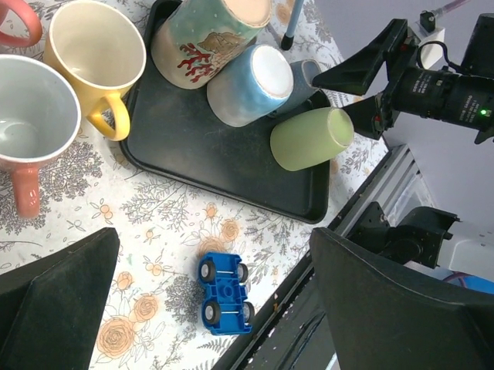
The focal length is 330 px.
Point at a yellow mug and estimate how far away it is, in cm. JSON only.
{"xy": [95, 52], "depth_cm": 33.4}
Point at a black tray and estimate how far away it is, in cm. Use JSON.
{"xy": [181, 146], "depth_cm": 42.7}
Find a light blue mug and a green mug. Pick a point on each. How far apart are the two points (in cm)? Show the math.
Light blue mug: at (249, 89), depth ≈ 40.4 cm
Green mug: at (313, 136), depth ≈ 46.0 cm
Gap across the image ≈ 10.6 cm
Depth gap = 46.0 - 40.4 = 5.6 cm
Distance = sqrt(gap across the image^2 + depth gap^2) = sqrt(10.6^2 + 5.6^2) = 12.0 cm
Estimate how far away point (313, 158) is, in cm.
48.1
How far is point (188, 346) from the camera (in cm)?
38.9
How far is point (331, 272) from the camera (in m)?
0.122
